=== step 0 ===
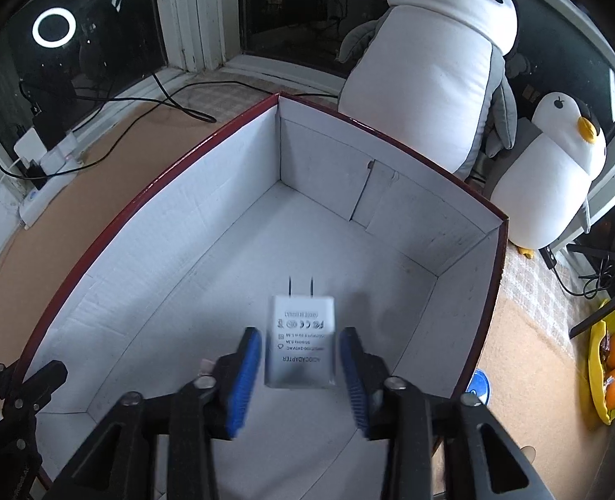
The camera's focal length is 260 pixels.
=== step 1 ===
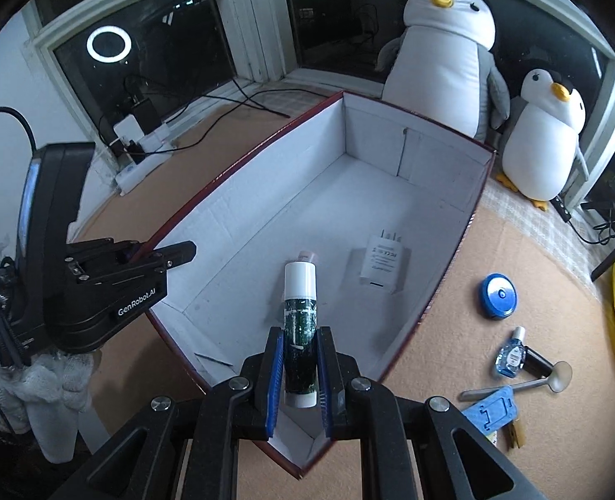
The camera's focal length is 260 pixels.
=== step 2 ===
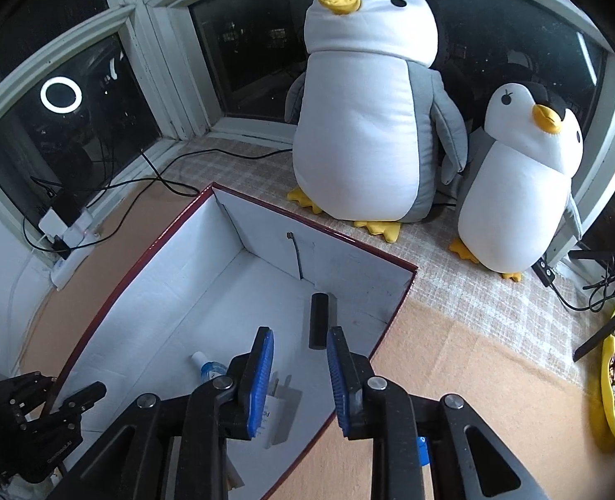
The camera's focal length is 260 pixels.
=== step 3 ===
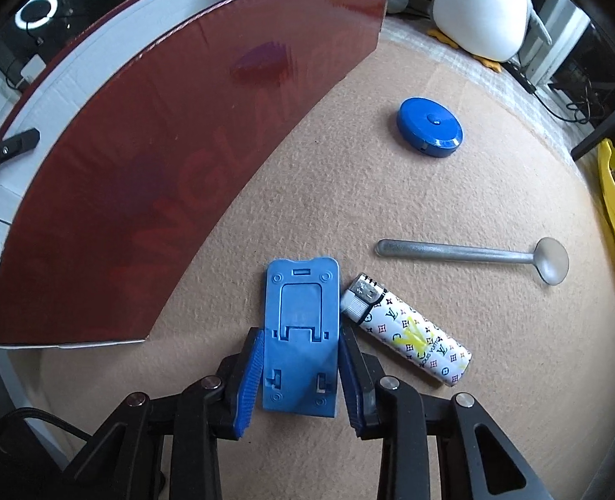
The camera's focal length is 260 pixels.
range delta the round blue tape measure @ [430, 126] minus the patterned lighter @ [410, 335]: 3 cm.
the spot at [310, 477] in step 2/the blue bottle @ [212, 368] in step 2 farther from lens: The blue bottle @ [212, 368] in step 2.
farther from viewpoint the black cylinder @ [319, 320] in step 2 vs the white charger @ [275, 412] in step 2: The black cylinder.
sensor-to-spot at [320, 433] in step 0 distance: 15 cm.
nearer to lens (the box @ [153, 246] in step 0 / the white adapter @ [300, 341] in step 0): The white adapter.
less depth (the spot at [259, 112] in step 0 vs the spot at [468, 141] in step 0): The spot at [259, 112] in step 0.
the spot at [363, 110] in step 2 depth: 19 cm.
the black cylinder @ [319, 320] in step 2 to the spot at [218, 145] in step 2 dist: 42 cm.
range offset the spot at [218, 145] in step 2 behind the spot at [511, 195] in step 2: 30 cm.
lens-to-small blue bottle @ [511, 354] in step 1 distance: 17 cm.
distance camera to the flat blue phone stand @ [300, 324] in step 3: 11 cm.
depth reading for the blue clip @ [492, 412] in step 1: 15 cm.
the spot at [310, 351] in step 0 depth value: 10 cm.
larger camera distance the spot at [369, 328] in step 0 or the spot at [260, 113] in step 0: The spot at [369, 328] in step 0.
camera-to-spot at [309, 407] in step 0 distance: 16 cm.
